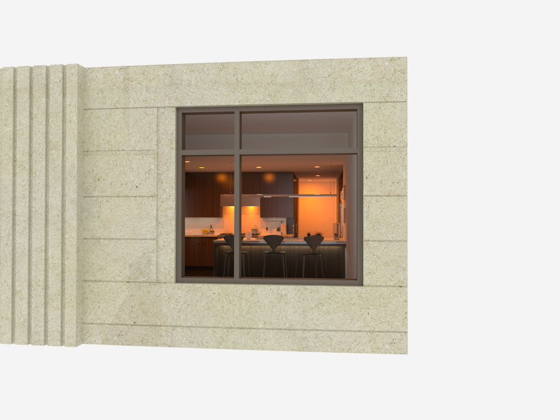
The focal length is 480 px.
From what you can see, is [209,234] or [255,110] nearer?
[255,110]

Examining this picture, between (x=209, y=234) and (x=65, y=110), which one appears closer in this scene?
(x=65, y=110)

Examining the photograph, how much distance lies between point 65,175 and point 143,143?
3.50 ft

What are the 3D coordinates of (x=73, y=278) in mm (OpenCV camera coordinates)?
(-2568, 852, 6018)

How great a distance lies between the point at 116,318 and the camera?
20.0 feet

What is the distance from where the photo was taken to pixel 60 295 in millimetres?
6041

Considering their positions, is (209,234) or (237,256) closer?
(237,256)

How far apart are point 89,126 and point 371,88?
11.6 ft

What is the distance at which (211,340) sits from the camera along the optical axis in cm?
594

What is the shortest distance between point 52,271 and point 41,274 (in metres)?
0.15

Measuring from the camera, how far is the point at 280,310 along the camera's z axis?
5853 mm

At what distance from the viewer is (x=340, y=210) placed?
40.3ft

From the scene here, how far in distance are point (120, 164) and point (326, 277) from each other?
17.5ft

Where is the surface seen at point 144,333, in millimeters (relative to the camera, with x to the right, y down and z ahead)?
(-1695, 1545, 6049)

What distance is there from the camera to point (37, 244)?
609 centimetres

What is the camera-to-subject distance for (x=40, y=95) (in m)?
6.11

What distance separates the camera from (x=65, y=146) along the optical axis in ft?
20.0

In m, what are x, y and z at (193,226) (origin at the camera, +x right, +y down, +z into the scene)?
(-2.39, 0.46, 13.35)

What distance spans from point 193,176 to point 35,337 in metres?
7.45

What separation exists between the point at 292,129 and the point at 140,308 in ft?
14.2

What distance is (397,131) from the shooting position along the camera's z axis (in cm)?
574
